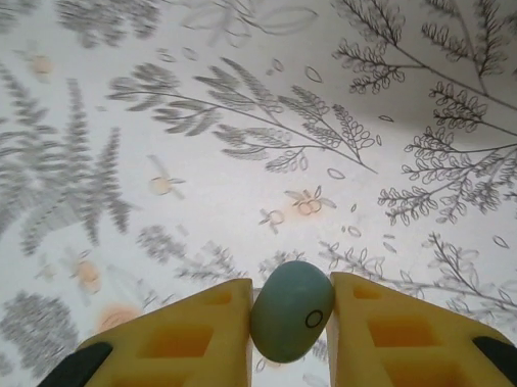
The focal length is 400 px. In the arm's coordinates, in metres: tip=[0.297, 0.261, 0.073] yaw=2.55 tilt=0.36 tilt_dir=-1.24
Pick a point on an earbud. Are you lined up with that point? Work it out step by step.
Earbud: at (291, 320)
Where the gripper would land: (290, 295)
Gap right in the picture ≈ 0.004 m
Gap up in the picture ≈ 0.003 m
Picture right, in the arm's axes = (cos(yaw), sin(yaw)) = (cos(2.55), sin(2.55)) = (-0.830, 0.558)
Picture up, in the arm's axes = (-sin(yaw), cos(yaw)) = (-0.558, -0.830)
Move = gap right × picture right + gap up × picture up = 0.004 × (-0.830, 0.558) + 0.003 × (-0.558, -0.830) = (-0.005, 0.000) m
New position = tip + move = (0.297, 0.261) + (-0.005, 0.000) = (0.292, 0.261) m
Length of the move = √((-0.005)² + 0.000²) = 0.005 m
Lined up (within 0.02 m)? 0.005 < 0.02, so yes
